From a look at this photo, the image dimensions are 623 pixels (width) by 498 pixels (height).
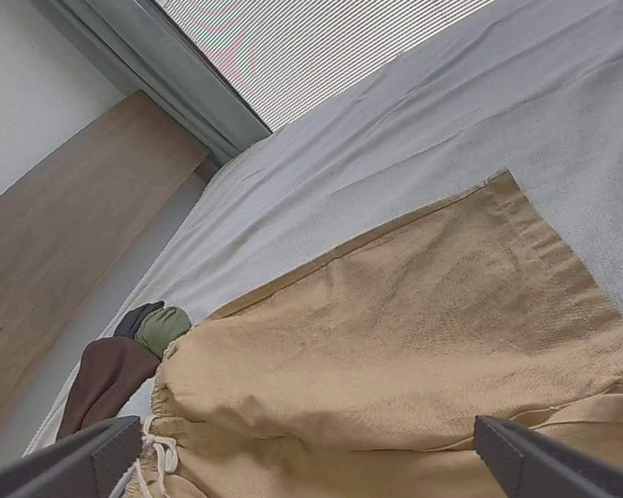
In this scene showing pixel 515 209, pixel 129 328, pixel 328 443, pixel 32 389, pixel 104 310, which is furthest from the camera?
pixel 104 310

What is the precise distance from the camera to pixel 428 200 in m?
0.37

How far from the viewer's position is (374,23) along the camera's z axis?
3.347 ft

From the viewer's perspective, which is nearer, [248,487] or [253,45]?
[248,487]

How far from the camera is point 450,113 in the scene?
473 mm

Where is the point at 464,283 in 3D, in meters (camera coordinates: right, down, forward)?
(0.115, 0.026, 0.259)

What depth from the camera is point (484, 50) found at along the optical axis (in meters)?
0.56

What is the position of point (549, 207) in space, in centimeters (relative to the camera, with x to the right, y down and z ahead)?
(18.8, -3.2, 25.1)

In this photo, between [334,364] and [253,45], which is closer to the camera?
[334,364]

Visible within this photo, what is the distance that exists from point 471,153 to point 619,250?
214 mm

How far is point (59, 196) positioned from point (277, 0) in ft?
3.09

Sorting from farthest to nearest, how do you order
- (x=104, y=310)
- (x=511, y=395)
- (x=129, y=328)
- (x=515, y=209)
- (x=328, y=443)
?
1. (x=104, y=310)
2. (x=129, y=328)
3. (x=515, y=209)
4. (x=328, y=443)
5. (x=511, y=395)

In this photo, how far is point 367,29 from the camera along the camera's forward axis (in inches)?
40.83

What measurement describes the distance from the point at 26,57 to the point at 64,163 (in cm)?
50.8

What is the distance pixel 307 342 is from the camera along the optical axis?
32.7 centimetres

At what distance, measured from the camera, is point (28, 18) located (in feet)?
3.37

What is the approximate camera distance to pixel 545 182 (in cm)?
27.0

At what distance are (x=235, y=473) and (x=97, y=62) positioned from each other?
1553mm

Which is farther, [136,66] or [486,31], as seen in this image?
[136,66]

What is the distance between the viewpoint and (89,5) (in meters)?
1.00

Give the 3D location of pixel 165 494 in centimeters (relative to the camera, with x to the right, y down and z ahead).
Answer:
(-13.8, 23.6, 28.9)

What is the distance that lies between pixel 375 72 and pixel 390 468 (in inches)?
39.53

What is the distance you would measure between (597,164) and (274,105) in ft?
4.03
